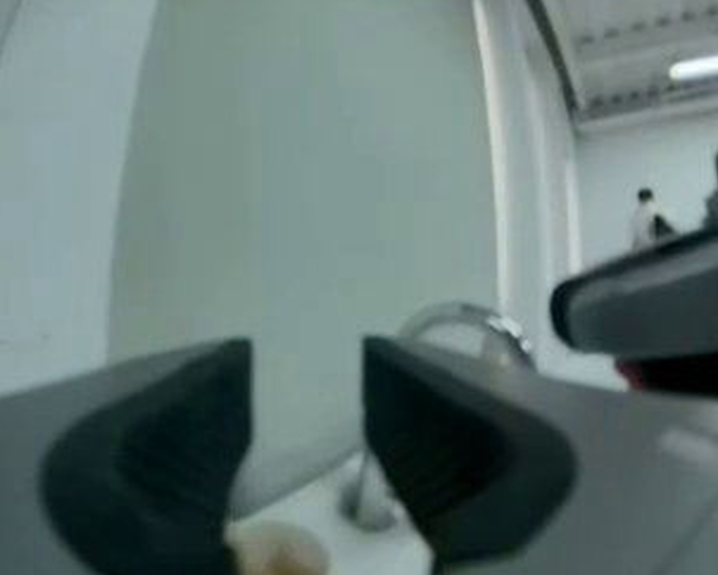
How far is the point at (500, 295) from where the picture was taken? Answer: 153.2cm
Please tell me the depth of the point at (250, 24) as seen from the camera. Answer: 41.9cm
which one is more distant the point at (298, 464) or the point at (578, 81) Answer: the point at (578, 81)
